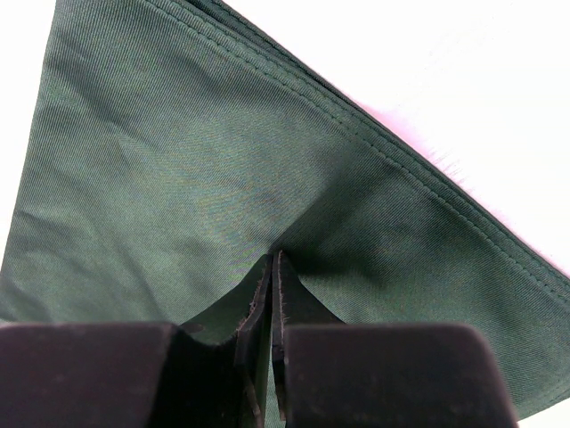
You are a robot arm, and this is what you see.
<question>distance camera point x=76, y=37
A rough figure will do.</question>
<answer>13 centimeters</answer>
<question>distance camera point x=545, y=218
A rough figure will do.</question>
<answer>12 centimeters</answer>
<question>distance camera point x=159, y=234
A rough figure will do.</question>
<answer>16 centimeters</answer>
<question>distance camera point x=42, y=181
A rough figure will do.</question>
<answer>17 centimeters</answer>
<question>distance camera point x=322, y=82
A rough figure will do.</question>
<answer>12 centimeters</answer>
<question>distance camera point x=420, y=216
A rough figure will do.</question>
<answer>13 centimeters</answer>
